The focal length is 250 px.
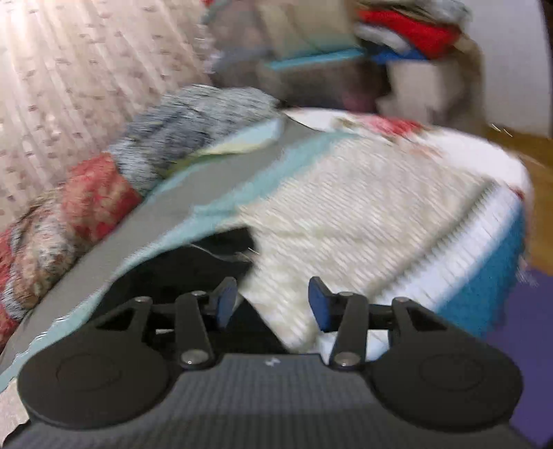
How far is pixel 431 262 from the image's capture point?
0.701ft

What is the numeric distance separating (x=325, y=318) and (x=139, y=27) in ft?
4.781

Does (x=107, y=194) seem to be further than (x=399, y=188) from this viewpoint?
Yes

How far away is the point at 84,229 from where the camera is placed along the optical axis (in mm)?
587

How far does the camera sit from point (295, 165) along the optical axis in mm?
455

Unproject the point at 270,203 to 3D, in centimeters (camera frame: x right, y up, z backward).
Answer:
(0.0, 2.5, -39.9)

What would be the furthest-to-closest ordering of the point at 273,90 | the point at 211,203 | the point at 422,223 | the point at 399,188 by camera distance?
the point at 273,90 > the point at 211,203 > the point at 399,188 > the point at 422,223

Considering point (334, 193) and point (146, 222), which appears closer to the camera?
point (334, 193)

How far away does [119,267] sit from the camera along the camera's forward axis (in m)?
0.476

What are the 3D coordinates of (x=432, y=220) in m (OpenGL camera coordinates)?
(0.182, -0.001, -0.246)

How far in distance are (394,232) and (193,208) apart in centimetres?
38.4

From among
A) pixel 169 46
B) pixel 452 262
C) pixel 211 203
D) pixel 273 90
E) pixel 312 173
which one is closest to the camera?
pixel 452 262

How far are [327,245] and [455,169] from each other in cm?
21.4

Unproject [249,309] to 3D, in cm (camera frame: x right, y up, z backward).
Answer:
(-2.2, -9.5, -26.0)

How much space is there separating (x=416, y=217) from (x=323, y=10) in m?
0.544

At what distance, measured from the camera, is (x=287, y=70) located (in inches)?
26.62

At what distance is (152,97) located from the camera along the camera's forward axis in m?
1.110

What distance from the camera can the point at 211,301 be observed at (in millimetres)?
93

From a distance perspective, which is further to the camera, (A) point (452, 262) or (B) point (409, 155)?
(B) point (409, 155)

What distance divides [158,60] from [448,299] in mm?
1434

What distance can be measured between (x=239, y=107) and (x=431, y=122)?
20.89 inches

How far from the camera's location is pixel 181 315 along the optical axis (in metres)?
0.075

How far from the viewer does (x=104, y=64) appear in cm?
89.2
